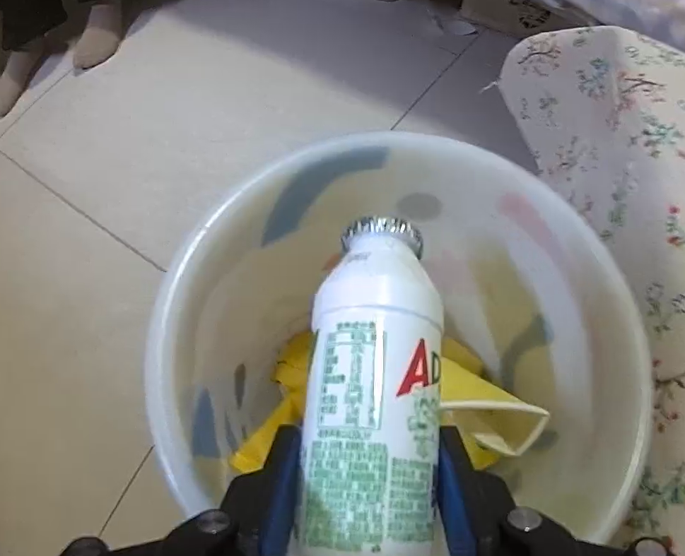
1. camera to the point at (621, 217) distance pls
About 20.3 cm.
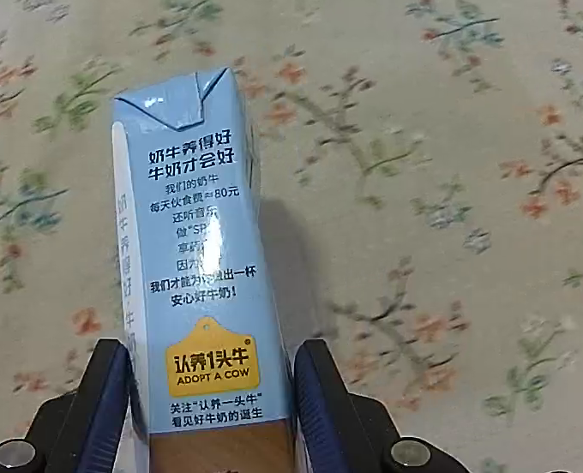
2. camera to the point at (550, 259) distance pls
About 19.3 cm.
